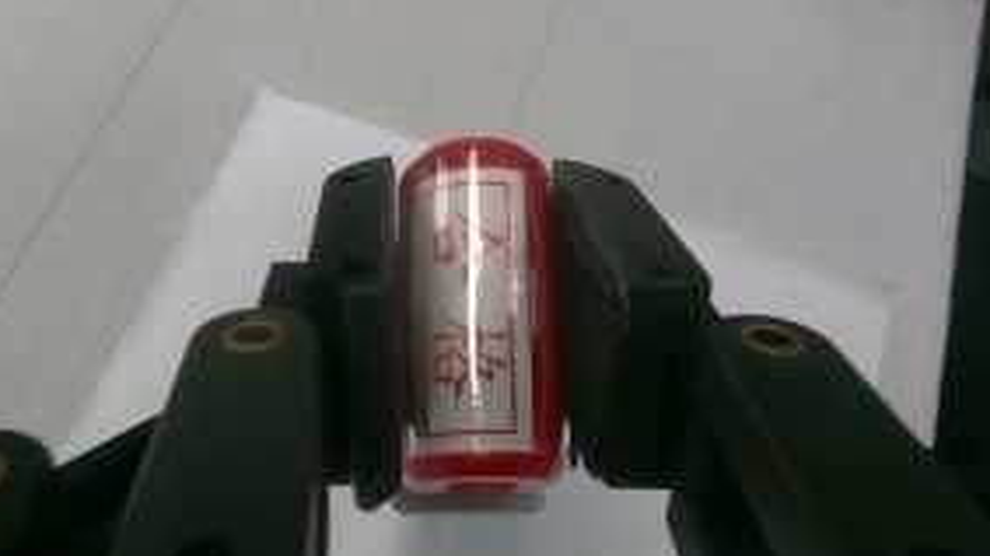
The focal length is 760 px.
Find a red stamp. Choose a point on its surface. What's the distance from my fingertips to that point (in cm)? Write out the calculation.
Where the fingertips would meet: at (453, 264), depth ≈ 10.8 cm
Red stamp: at (474, 326), depth ≈ 10.1 cm
Forward = object depth - fingertip depth = 10.1 - 10.8 = -0.7 cm
Right of the fingertips ≈ 0.2 cm
Down from the fingertips ≈ 0.9 cm
Distance = sqrt(forward^2 + right^2 + down^2) = sqrt((-0.7)^2 + 0.2^2 + 0.9^2) = 1.2 cm
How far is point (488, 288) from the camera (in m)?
0.10
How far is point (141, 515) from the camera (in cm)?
5.7
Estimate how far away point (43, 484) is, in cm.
6.2
